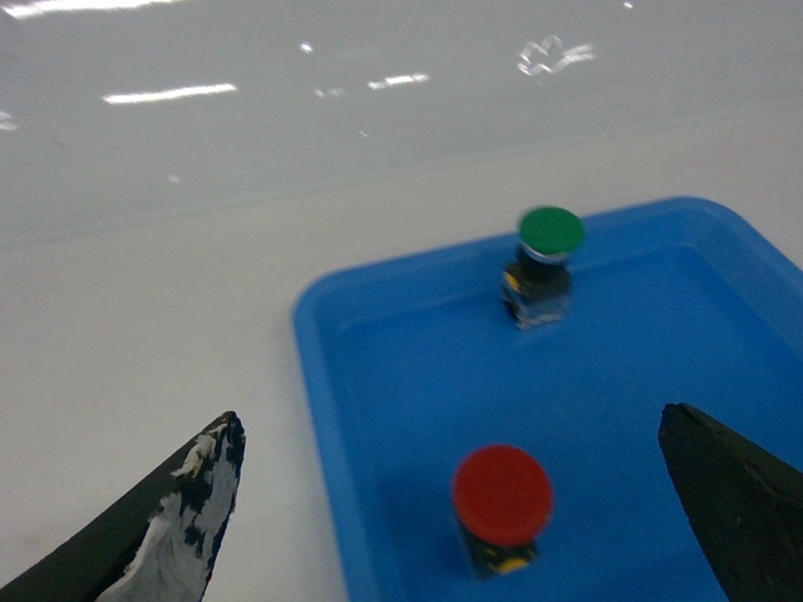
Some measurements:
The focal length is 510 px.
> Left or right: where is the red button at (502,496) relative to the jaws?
Right
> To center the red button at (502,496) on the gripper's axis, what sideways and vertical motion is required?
Right: 1.0 inches, down: 3.5 inches
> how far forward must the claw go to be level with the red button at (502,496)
About 2.2 inches
